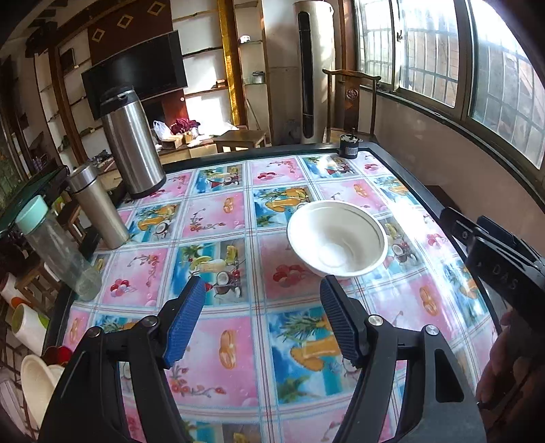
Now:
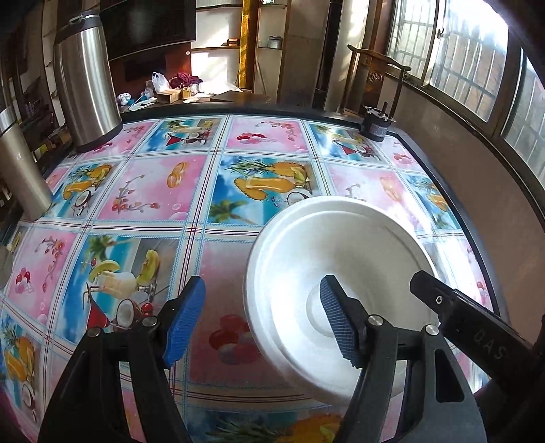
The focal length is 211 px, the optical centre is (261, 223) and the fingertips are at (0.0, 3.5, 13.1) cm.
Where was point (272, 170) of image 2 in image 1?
[285, 194]
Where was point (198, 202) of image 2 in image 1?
[248, 218]
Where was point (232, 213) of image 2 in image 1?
[269, 221]
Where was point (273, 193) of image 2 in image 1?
[288, 207]
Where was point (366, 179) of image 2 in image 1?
[344, 188]
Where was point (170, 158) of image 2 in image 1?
[219, 196]
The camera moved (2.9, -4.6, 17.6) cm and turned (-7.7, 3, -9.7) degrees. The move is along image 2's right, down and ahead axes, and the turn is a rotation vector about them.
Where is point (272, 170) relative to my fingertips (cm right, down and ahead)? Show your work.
Same point in image 1: (285, 194)
Lens distortion: small
Without the rotation = (285, 194) rotated by (7.7, -3, 9.7) degrees = (281, 168)
Shift in x = 281 - 272 = 9 px, too small to triangulate
Depth by eye ~ 26.9 cm
Right of the camera = (x - centre x) * depth / focal length = (272 - 261) * 26.9 / 211 = 1.4 cm
Down from the camera = (y - centre y) * depth / focal length = (170 - 223) * 26.9 / 211 = -6.8 cm
From the fingertips = (right, down, depth) - fingertips = (1.4, -6.8, 26.9) - (0.0, 3.5, 13.1) = (1.4, -10.3, 13.8) cm
Between the fingers? no
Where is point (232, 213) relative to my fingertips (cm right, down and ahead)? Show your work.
Same point in image 1: (269, 221)
Lens distortion: small
Without the rotation = (269, 221) rotated by (7.7, -3, 9.7) degrees = (261, 193)
Shift in x = 261 - 232 = 29 px
Pixels from centre = 261 - 261 = 0 px
Depth = (focal length * move right - pixels from centre * move ahead) / shift = (211 * 2.9 - 0 * 17.6) / 29 = (611.9 - 0) / 29 = 611.9 / 29 = 21.1 cm
Right of the camera = (x - centre x) * depth / focal length = (232 - 261) * 21.1 / 211 = -2.9 cm
Down from the camera = (y - centre y) * depth / focal length = (213 - 223) * 21.1 / 211 = -1.0 cm
From the fingertips = (right, down, depth) - fingertips = (-2.9, -1.0, 21.1) - (0.0, 3.5, 13.1) = (-2.9, -4.5, 8.0) cm
Between the fingers? no
